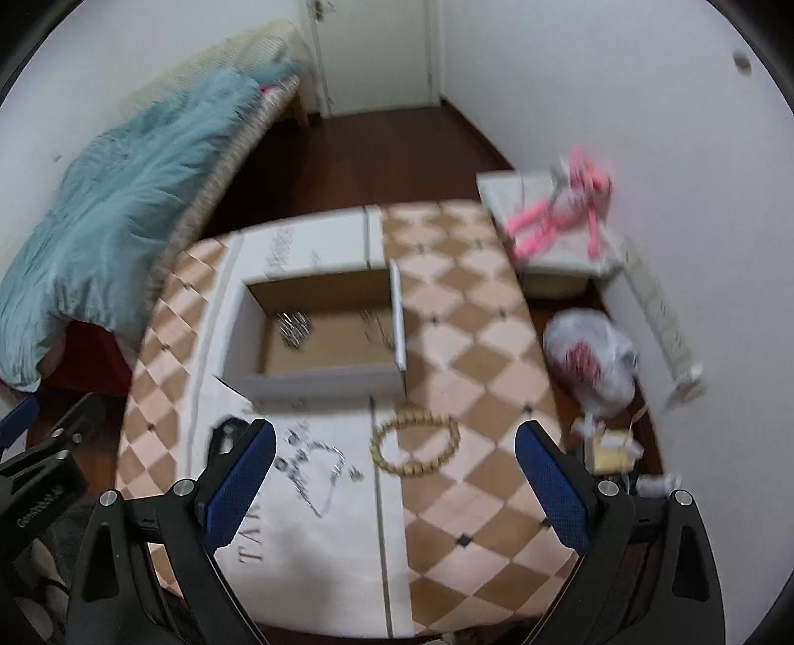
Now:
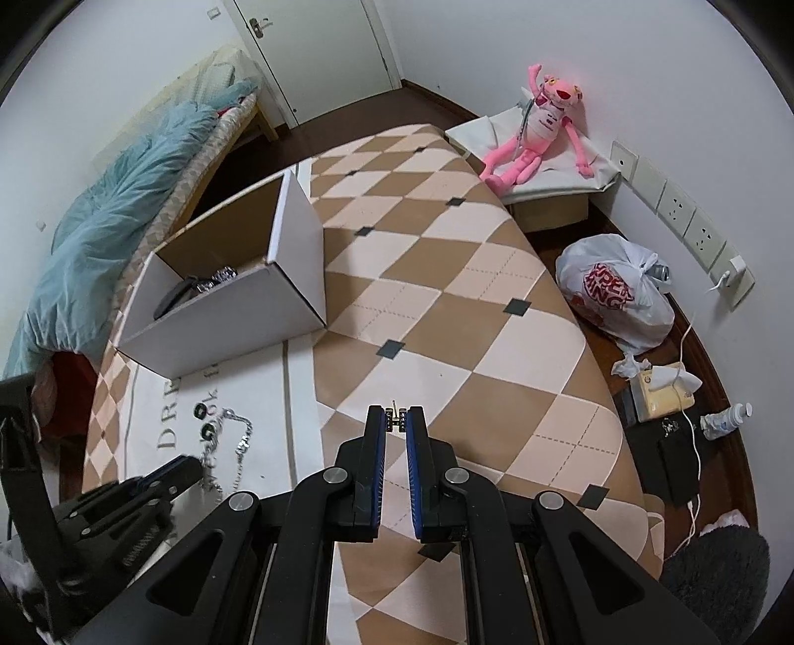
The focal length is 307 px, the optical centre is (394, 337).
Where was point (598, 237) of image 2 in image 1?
[587, 313]
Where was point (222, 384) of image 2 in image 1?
[310, 418]
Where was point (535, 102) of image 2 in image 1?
[569, 182]
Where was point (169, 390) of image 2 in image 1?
[250, 410]
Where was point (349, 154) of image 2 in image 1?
[418, 224]
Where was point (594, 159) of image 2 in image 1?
[604, 246]
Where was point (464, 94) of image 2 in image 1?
[500, 135]
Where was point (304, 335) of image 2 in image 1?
[386, 396]
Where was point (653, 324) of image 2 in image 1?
[615, 400]
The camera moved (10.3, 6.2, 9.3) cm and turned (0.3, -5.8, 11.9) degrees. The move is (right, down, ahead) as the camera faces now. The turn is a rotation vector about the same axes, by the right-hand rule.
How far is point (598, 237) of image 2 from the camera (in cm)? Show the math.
Same point in image 1: (587, 313)
Lens distortion: too large to triangulate
Estimated depth ≈ 56.1 cm
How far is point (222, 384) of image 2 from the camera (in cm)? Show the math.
Same point in image 1: (310, 418)
Lens distortion: too large to triangulate
Estimated depth ≈ 21.6 cm
